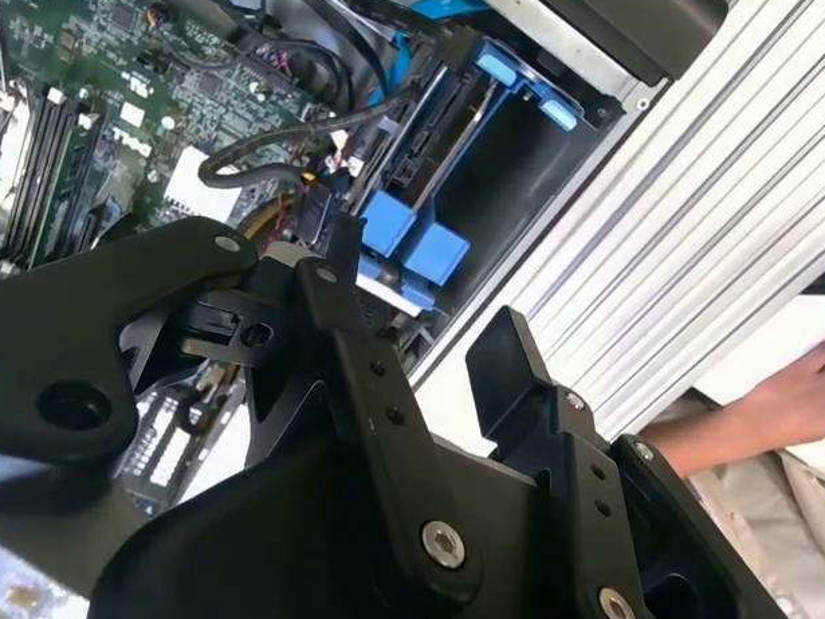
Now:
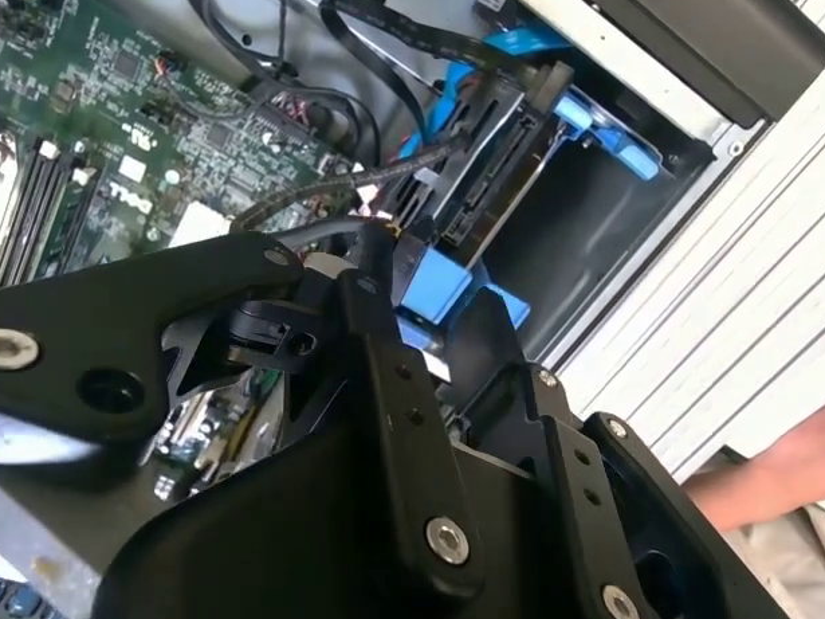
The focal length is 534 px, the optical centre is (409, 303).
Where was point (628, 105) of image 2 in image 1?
[547, 63]
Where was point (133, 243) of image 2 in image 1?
[135, 184]
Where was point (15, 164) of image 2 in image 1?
[27, 109]
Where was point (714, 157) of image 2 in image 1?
[623, 111]
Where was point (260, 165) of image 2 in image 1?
[249, 113]
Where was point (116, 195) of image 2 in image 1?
[118, 139]
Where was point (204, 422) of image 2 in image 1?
hidden
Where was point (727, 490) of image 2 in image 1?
[699, 434]
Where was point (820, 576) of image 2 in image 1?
[785, 514]
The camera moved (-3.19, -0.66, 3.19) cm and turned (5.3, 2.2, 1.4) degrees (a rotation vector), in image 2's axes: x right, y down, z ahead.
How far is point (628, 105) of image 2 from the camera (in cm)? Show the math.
Same point in image 1: (547, 63)
Lens distortion: small
Without the rotation = (547, 63) rotated by (-5.3, -2.2, -1.4) degrees = (516, 119)
Disparity in x = 516 - 628 = -112 px
Pixels from centre = 516 - 409 = 107 px
Depth = (focal length * move right - pixels from centre * move ahead) / disparity = (534 * (-3.19) - 107 * 3.19) / (-112) = (-1703.46 - 341.33) / (-112) = -2044.79 / (-112) = 18.3 cm
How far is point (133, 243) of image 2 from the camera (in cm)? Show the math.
Same point in image 1: (135, 184)
Lens distortion: small
Without the rotation = (135, 184) rotated by (-5.3, -2.2, -1.4) degrees = (111, 240)
Disparity in x = 111 - 133 = -22 px
Pixels from centre = 111 - 409 = -298 px
Depth = (focal length * move right - pixels from centre * move ahead) / disparity = (534 * (-3.19) - (-298) * 3.19) / (-22) = (-1703.46 - (-950.62)) / (-22) = -752.84 / (-22) = 34.2 cm
